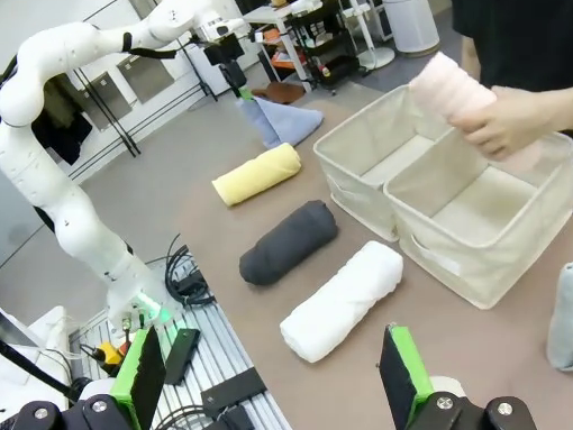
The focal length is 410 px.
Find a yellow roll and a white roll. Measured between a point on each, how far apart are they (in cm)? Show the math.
Yellow roll: pixel (274, 166), depth ~ 96.9 cm
White roll: pixel (324, 318), depth ~ 59.7 cm
Gap across the image ~ 28.8 cm
Depth gap = 96.9 - 59.7 = 37.2 cm
Straight-line distance = sqrt(gap across the image**2 + depth gap**2) = sqrt(28.8**2 + 37.2**2) = 47.0 cm
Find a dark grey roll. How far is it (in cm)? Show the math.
Position in the image: (309, 228)
Edge pixels: (243, 278), (331, 212)
Size in the image = sqrt((331 - 243)**2 + (278 - 212)**2) = 110 px
Physical size ~ 21.0 cm
Depth = focal length * physical size / size in the image = 410 * 21.0 / 110 = 78.3 cm
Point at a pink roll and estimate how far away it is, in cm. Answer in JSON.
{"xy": [461, 90], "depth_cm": 47.4}
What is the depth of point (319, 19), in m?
2.973
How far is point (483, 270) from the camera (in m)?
0.506
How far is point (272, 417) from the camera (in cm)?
73.8
